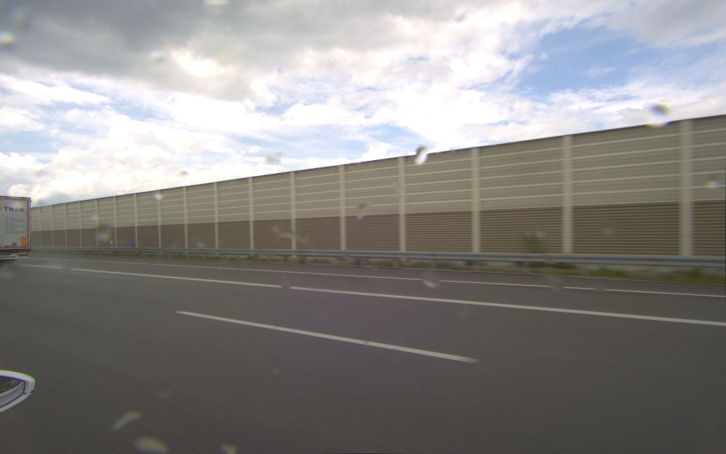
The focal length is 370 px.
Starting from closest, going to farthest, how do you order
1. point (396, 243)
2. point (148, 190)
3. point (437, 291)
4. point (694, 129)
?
point (437, 291) < point (694, 129) < point (396, 243) < point (148, 190)

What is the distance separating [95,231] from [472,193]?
133 ft

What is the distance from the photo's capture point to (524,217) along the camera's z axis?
17.2m

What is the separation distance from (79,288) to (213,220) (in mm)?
18758

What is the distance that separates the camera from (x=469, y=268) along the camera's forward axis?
650 inches

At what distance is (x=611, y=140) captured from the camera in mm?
15488

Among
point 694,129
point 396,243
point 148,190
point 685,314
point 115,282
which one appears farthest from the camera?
point 148,190

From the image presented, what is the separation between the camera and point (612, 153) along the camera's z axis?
15479mm

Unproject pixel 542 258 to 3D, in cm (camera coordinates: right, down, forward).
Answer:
(689, 92, 1429)

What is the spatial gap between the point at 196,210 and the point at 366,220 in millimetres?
16529

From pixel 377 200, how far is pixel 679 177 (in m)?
13.4

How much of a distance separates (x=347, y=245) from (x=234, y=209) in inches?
421

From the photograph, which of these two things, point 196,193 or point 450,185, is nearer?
point 450,185

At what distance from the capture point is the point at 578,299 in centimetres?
874

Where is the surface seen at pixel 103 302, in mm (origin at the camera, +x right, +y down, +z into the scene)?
(-6096, 1546, 8712)

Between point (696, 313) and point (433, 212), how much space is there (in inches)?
511

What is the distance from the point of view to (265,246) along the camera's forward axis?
2612 centimetres

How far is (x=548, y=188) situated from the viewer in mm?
16769

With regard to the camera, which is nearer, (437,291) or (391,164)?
(437,291)

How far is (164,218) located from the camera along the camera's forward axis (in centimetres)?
3318

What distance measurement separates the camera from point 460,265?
1836 centimetres

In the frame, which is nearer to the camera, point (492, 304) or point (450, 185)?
point (492, 304)

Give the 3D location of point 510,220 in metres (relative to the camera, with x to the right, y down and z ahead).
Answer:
(6.94, -0.61, 17.49)
